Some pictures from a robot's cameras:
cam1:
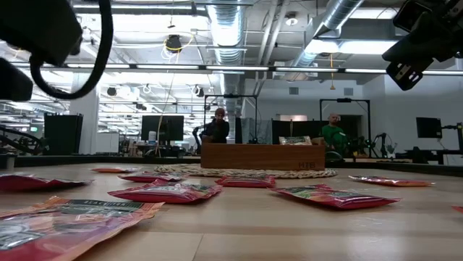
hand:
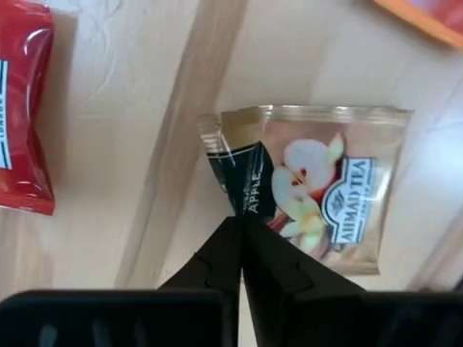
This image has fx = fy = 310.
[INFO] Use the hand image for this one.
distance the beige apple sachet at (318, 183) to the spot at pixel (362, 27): 2 in
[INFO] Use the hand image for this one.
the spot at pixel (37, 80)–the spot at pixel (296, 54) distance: 3 in
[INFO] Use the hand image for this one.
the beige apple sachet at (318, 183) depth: 4 in
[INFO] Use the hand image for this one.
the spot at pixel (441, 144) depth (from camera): 5 in
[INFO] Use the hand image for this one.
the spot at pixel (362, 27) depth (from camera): 4 in
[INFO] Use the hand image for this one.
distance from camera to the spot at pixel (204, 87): 4 in
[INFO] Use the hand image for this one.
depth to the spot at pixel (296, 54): 4 in
